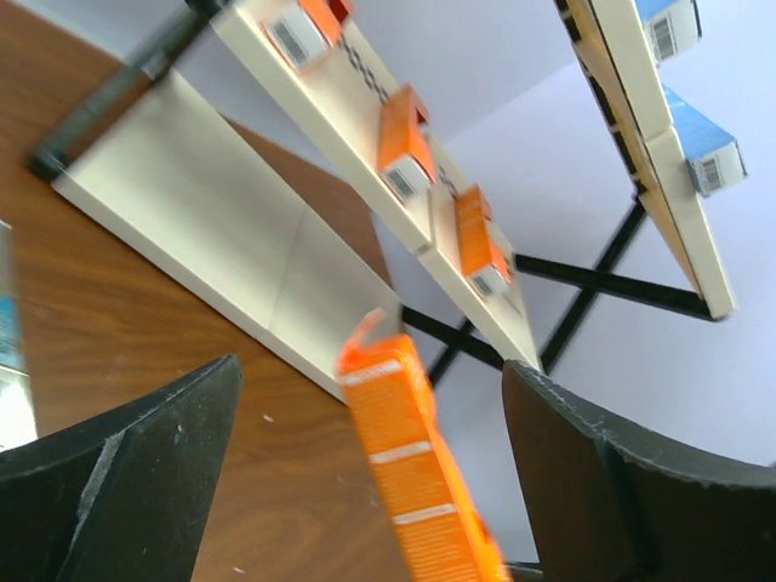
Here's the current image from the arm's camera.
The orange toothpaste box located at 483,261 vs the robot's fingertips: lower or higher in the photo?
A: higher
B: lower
A
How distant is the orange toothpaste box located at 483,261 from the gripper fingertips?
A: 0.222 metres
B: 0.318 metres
B
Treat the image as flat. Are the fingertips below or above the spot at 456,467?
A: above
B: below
A
